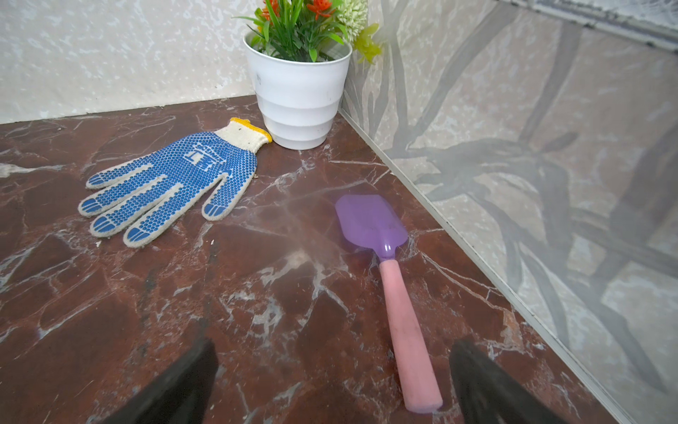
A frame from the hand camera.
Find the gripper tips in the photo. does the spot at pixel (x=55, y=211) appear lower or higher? Higher.
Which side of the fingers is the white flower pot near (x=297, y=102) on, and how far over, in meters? 0.046 meters to the left.
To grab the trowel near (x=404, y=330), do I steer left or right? Right.
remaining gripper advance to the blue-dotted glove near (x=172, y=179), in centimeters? Around 20.5 centimeters.
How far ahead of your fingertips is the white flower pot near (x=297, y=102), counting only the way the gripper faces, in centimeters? Around 24.7 centimeters.
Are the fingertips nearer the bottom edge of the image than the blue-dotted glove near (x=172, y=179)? Yes.
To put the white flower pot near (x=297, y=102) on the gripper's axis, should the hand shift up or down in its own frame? Up.
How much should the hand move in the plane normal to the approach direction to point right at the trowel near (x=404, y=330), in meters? 0.054 meters to the right / 0.070 meters down.
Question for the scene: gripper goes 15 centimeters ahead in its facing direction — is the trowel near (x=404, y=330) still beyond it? No.
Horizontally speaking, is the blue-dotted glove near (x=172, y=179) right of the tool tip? No.
